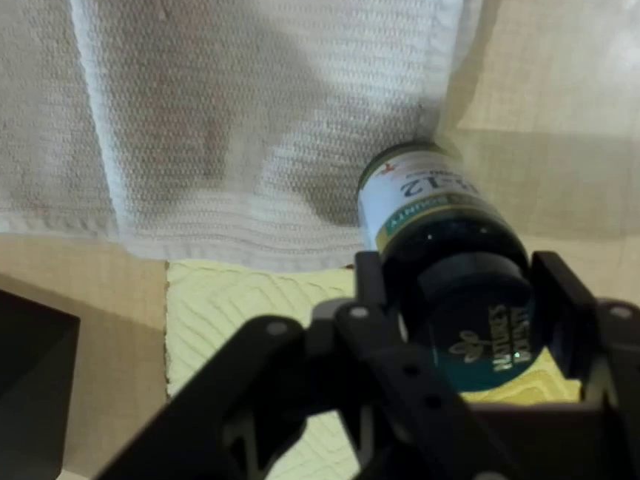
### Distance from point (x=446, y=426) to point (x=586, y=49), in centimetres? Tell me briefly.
A straight line from point (x=586, y=49) to point (x=446, y=426) would be 20.1 centimetres long.

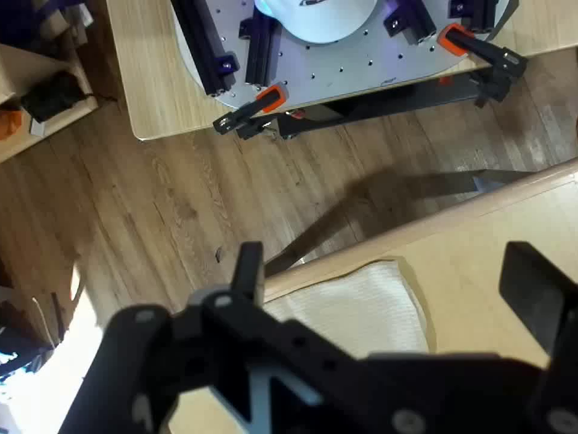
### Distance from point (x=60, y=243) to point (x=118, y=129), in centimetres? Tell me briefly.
A straight line from point (x=118, y=129) to point (x=60, y=243) would be 53.0 centimetres long.

